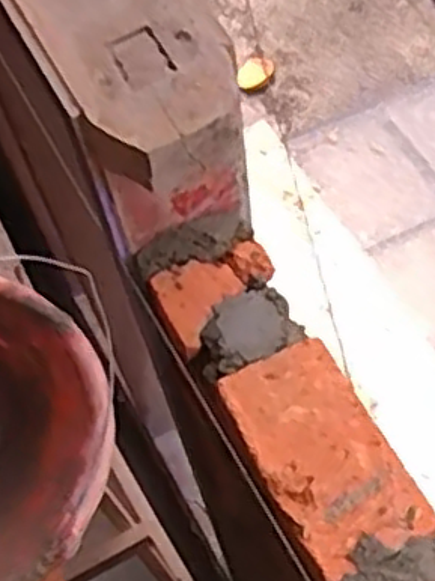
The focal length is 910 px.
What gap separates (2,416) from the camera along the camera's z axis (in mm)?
791

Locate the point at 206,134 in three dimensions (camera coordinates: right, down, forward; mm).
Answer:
(-7, -108, 645)

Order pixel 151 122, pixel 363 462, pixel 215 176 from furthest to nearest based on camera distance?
1. pixel 215 176
2. pixel 363 462
3. pixel 151 122

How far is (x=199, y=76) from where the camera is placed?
0.67 m

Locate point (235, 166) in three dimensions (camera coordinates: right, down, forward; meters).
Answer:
(0.017, -0.110, 0.816)

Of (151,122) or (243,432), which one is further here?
(243,432)

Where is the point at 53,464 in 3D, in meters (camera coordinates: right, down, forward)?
(-0.121, 0.129, 0.665)

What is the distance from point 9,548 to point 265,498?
0.20 meters

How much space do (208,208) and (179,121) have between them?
0.19 meters

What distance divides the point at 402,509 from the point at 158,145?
328 mm

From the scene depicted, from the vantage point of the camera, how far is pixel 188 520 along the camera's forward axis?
2.73 m

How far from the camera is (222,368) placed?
77.2cm

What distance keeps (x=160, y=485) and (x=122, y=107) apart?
2251 mm

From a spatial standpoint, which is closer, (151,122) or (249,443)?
(151,122)

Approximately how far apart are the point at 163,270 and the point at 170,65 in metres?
0.20

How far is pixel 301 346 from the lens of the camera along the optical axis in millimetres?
776

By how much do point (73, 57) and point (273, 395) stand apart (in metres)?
0.31

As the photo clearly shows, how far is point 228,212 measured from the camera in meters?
0.84

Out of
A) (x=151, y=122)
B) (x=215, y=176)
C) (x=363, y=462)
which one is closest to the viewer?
(x=151, y=122)

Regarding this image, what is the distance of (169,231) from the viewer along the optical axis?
82.7cm

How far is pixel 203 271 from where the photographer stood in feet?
2.69

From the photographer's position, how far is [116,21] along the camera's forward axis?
70.1 cm
